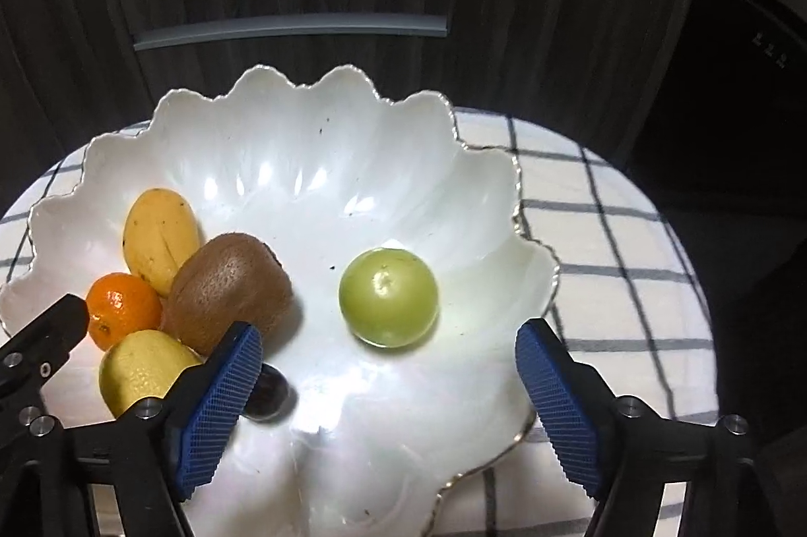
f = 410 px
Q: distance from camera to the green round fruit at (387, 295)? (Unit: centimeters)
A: 17.6 centimeters
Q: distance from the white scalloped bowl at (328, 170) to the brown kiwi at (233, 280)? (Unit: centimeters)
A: 11.9 centimeters
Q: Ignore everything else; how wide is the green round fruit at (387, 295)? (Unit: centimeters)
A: 4.6 centimeters
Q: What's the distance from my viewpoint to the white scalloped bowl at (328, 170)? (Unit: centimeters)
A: 27.0 centimeters
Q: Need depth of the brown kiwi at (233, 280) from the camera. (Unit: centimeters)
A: 17.1 centimeters
